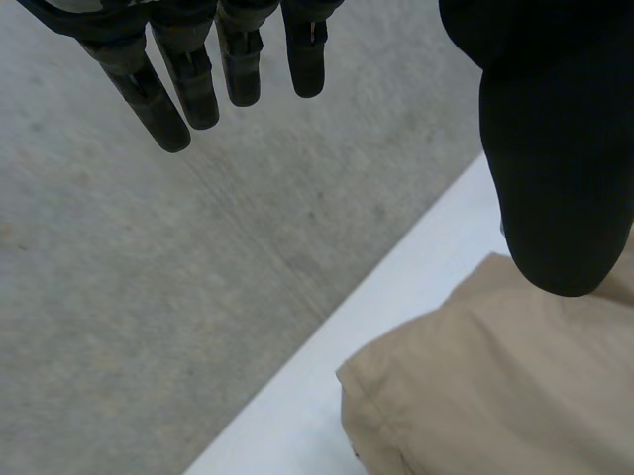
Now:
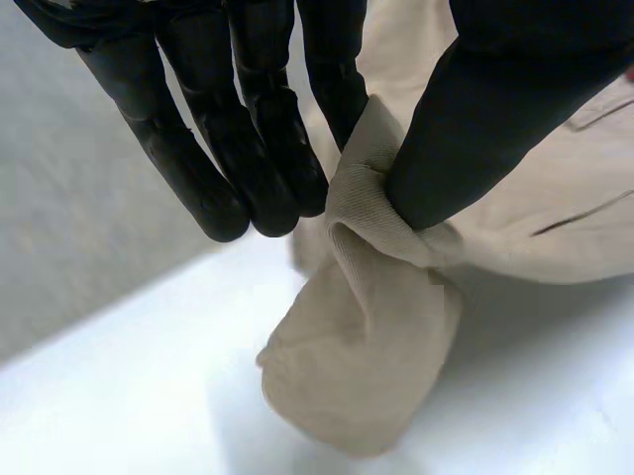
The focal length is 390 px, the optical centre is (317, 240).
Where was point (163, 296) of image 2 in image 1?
[245, 418]
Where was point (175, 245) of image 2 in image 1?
[241, 360]
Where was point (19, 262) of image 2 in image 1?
[93, 427]
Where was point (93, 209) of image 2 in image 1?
[154, 348]
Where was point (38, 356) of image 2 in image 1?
out of view
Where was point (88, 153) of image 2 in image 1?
[138, 294]
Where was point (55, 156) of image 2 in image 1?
[108, 307]
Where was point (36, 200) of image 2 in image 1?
[97, 356]
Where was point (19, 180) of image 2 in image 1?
[78, 341]
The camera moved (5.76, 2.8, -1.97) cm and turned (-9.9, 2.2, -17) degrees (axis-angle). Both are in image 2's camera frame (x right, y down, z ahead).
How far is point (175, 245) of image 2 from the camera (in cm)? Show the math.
Match in image 1: (241, 360)
Lens distortion: small
Corrected for the turn = (241, 360) rotated by (9.9, -2.2, 17) degrees = (207, 262)
Disparity in x = 207 − 175 = 32 px
Pixels from centre = 207 − 317 = -110 px
Depth = (focal length × move right − pixels from centre × move ahead) / disparity = (390 × 5.76 − (-110) × (-1.97)) / 32 = (2246.4 − 216.7) / 32 = 2029.7 / 32 = 63.4 cm
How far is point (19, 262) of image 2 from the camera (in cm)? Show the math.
Match in image 1: (93, 427)
Lens distortion: small
Corrected for the turn = (93, 427) rotated by (9.9, -2.2, 17) degrees = (50, 282)
Disparity in x = 50 − 19 = 31 px
Pixels from centre = 50 − 317 = -267 px
Depth = (focal length × move right − pixels from centre × move ahead) / disparity = (390 × 5.76 − (-267) × (-1.97)) / 31 = (2246.4 − 525.99) / 31 = 1720.41 / 31 = 55.5 cm
